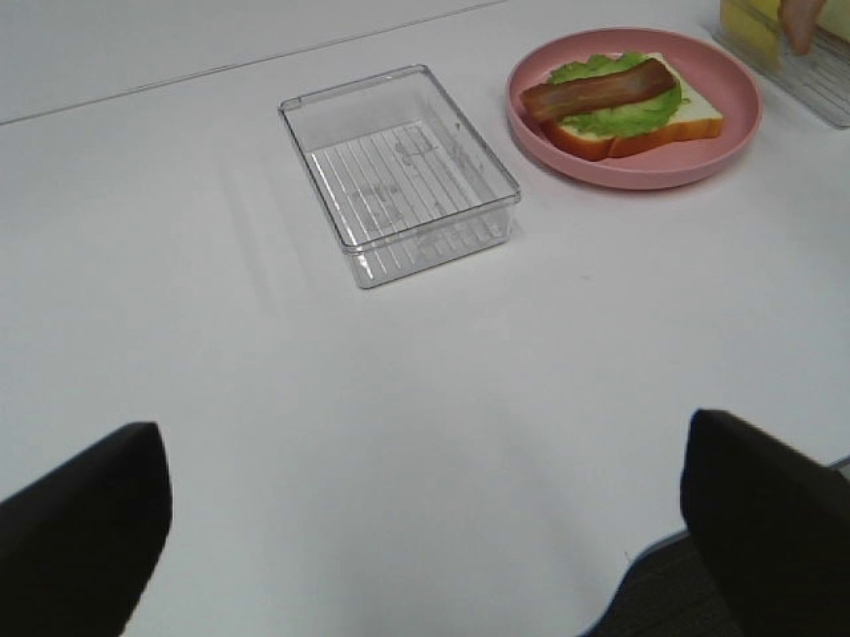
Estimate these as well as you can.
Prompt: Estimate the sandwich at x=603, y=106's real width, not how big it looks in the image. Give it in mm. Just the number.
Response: 139

